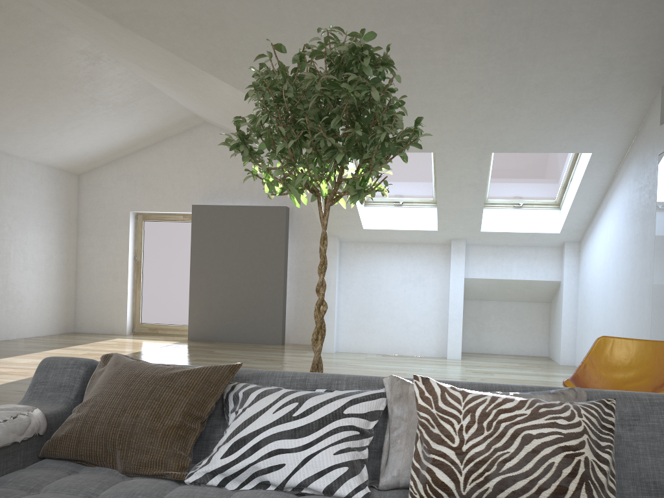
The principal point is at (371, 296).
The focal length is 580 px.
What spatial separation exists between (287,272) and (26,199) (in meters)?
4.15

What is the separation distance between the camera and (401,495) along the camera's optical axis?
1611 mm

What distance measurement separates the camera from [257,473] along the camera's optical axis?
161 cm

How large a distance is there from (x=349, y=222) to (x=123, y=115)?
150 inches

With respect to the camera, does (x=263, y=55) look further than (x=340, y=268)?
No

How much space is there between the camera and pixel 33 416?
180 centimetres

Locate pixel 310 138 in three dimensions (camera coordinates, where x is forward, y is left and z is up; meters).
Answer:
(2.14, 0.23, 0.59)

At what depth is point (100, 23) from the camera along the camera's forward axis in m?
5.26

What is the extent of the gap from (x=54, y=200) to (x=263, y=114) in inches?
346

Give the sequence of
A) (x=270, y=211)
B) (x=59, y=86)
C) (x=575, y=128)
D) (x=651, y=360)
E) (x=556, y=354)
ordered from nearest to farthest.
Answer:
(x=651, y=360)
(x=575, y=128)
(x=59, y=86)
(x=556, y=354)
(x=270, y=211)

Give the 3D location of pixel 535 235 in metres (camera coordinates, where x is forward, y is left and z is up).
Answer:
(7.90, -2.24, 0.84)

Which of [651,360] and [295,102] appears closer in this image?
[295,102]

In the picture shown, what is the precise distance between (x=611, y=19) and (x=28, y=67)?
20.6ft

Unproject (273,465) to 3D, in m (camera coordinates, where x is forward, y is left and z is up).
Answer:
(1.60, 0.27, -0.47)

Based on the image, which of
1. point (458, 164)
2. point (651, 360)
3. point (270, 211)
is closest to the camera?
point (651, 360)

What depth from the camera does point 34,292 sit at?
9.15 metres

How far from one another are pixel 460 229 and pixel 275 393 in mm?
6424

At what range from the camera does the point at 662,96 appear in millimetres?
5085

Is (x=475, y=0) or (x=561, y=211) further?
(x=561, y=211)

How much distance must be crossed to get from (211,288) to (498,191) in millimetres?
4867

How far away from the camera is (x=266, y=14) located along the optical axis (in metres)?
4.71

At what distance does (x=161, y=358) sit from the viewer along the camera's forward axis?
723cm

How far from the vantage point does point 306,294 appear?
956cm
